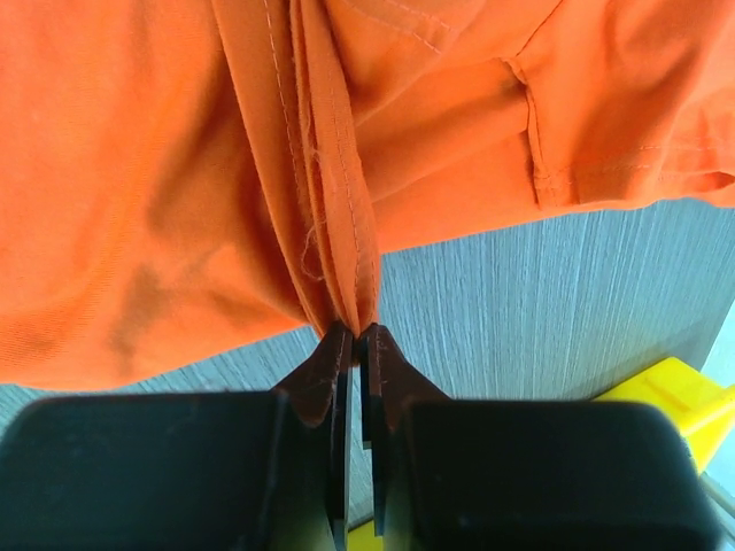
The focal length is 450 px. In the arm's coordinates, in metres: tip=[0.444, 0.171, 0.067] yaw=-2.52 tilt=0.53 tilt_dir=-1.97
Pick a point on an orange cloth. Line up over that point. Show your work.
Orange cloth: pixel (215, 161)
Where the gripper would land: (360, 329)
Error right in the image ≈ -0.031 m
Error up in the image ≈ 0.049 m
Image right, in the arm's axes = (cos(yaw), sin(yaw)) = (cos(-2.52), sin(-2.52)) = (-0.813, -0.582)
Image up, in the arm's axes = (-sin(yaw), cos(yaw)) = (0.582, -0.813)
Move = error right × image right + error up × image up = -0.031 × (-0.813, -0.582) + 0.049 × (0.582, -0.813) = (0.054, -0.022) m
Goal = tip + move = (0.444, 0.171) + (0.054, -0.022) = (0.498, 0.149) m
Length of the move = √(0.054² + (-0.022)²) = 0.058 m
Lined up before the move (within 0.02 m)? 0.058 ≥ 0.02, so no
